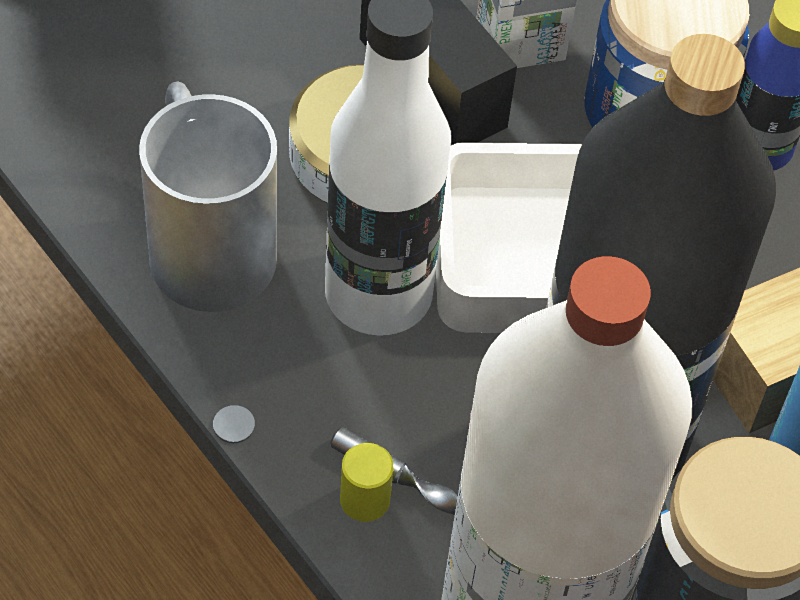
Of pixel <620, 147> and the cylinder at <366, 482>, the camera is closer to pixel <620, 147>.
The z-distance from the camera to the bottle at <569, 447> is 79.4 cm.
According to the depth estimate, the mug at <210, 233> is 105.4 cm from the camera.
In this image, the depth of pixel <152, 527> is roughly 203.6 cm.
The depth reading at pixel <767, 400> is 106.6 cm.
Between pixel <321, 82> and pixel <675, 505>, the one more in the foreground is pixel <675, 505>.
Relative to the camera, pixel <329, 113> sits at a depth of 115.1 cm.
